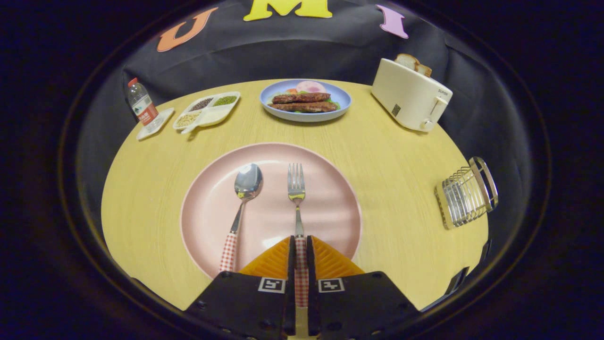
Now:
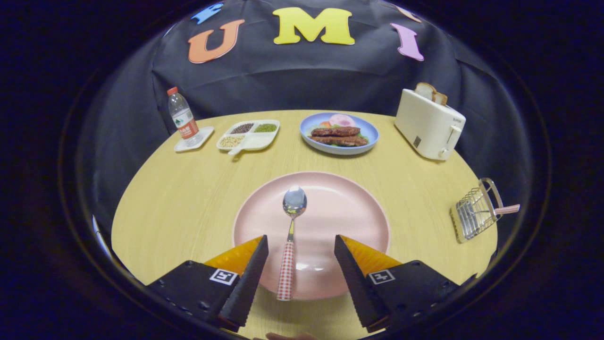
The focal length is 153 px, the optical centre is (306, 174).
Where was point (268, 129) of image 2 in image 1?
[227, 101]
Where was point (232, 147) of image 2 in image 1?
[188, 125]
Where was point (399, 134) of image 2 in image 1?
[376, 102]
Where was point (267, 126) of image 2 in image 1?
[227, 99]
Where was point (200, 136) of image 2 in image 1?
[160, 119]
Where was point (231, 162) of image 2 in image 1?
[187, 141]
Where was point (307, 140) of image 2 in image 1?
[268, 108]
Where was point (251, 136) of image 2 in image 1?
[208, 111]
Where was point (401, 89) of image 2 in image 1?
[379, 58]
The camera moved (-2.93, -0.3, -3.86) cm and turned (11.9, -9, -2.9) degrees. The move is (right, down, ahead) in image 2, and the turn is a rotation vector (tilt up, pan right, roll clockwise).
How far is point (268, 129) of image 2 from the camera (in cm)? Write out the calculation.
Same point in image 1: (227, 101)
Lens distortion: too large to triangulate
Depth by eye ≈ 40.2 cm
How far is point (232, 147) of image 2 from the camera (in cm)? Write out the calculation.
Same point in image 1: (188, 125)
Lens distortion: too large to triangulate
Depth by eye ≈ 32.9 cm
